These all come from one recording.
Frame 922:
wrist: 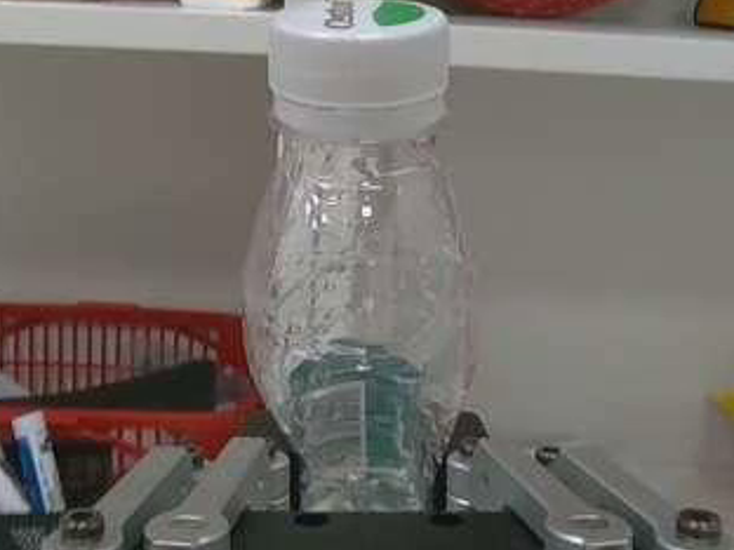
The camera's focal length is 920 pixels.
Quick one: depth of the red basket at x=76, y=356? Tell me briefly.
It's 69.2 cm away.
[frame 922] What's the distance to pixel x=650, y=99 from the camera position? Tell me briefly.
Pixel x=650, y=99 sits about 67.5 cm away.
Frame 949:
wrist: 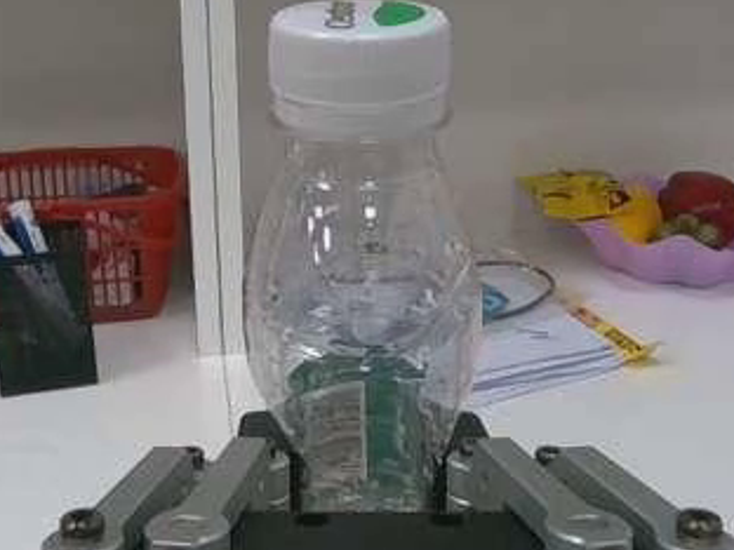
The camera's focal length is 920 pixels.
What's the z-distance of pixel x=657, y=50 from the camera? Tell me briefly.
Looks like 96.7 cm.
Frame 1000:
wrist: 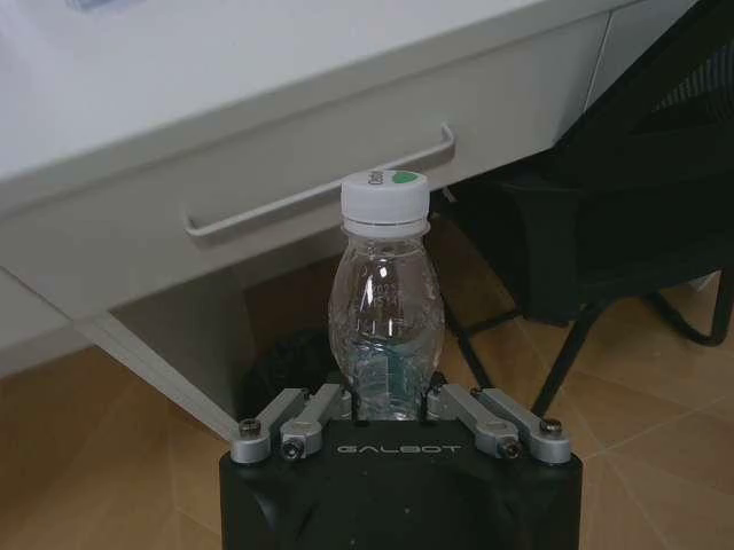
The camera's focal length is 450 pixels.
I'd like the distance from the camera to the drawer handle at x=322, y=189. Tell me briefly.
37.1 cm.
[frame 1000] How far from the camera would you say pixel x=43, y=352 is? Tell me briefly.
Roughly 118.5 cm from the viewpoint.
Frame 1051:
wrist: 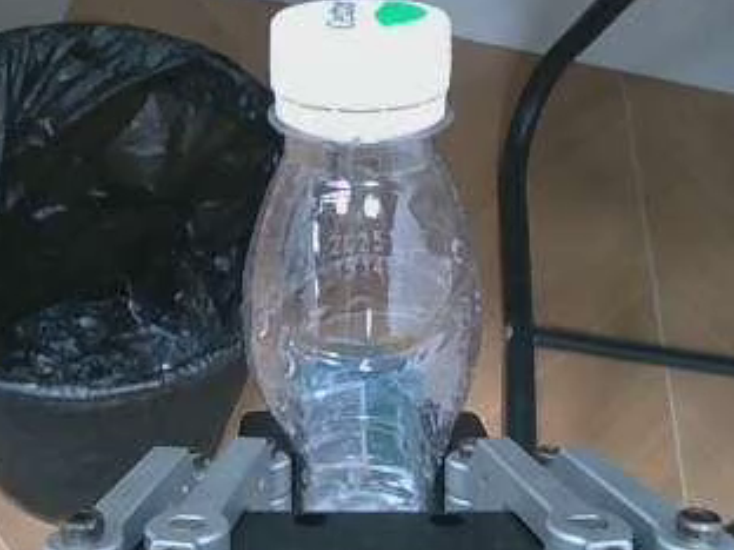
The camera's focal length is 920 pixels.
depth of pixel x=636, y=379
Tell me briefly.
Maybe 82.2 cm.
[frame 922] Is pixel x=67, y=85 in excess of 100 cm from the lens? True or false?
false
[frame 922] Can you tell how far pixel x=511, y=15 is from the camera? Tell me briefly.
About 57.2 cm from the camera.
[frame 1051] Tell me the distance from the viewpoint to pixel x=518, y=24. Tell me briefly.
About 99.9 cm.
